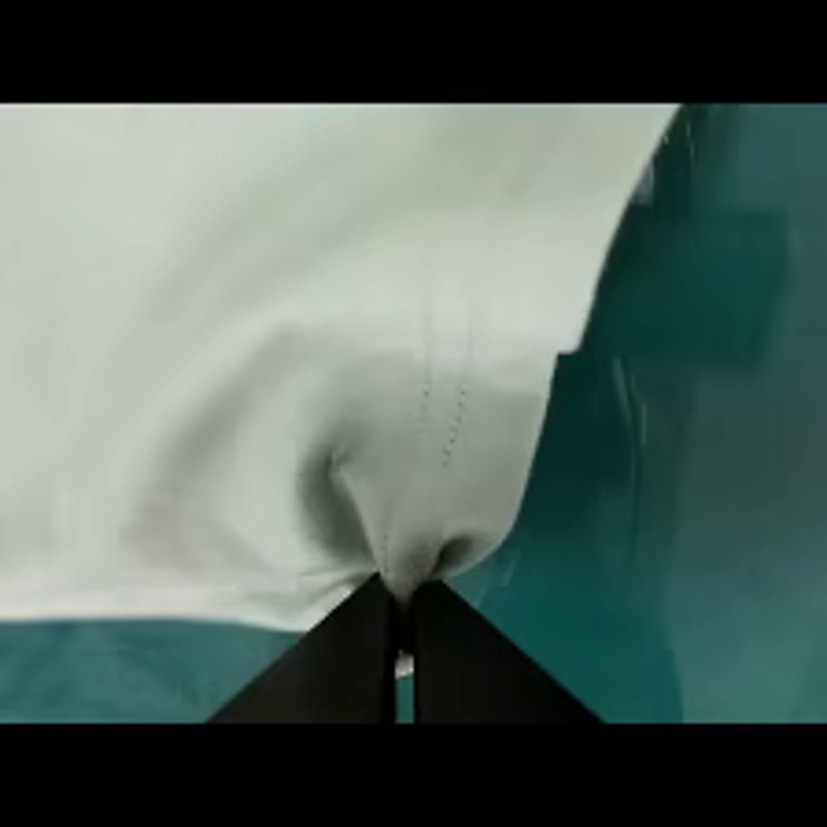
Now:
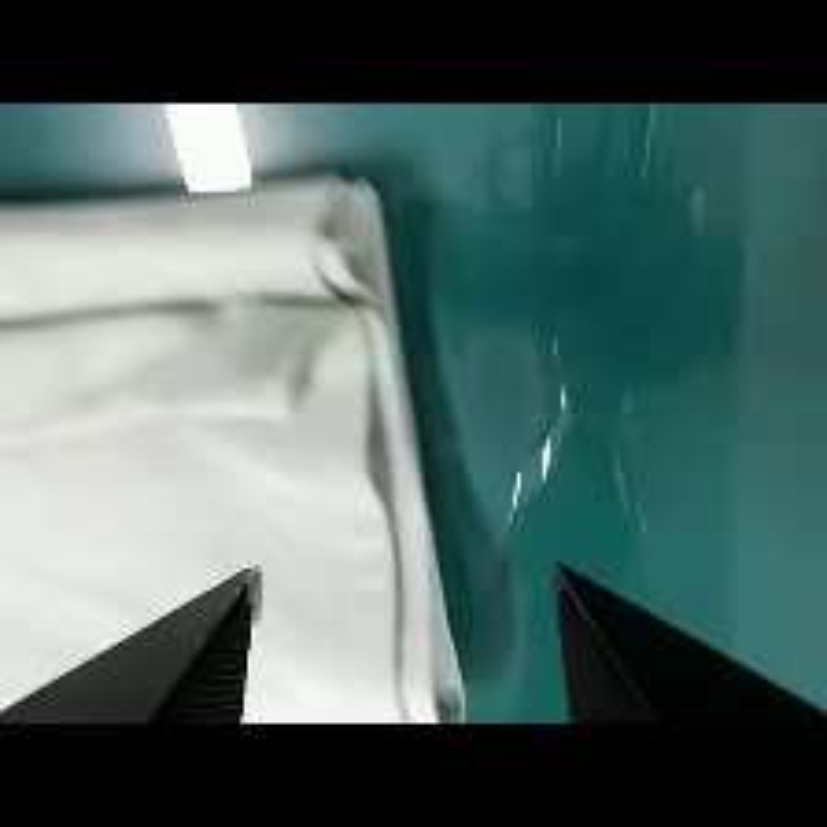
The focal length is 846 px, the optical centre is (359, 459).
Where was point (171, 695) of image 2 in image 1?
on the gripper
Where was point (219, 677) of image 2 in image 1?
on the gripper
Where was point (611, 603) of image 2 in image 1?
on the gripper
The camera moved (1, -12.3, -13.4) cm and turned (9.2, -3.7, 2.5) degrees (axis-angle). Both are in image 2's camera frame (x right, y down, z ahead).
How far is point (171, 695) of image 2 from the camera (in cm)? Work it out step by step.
Match in image 1: it moves with the camera, so can't triangulate
Estimated depth ≈ 12.2 cm
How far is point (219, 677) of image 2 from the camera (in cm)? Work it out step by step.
Match in image 1: it moves with the camera, so can't triangulate
Estimated depth ≈ 14.3 cm
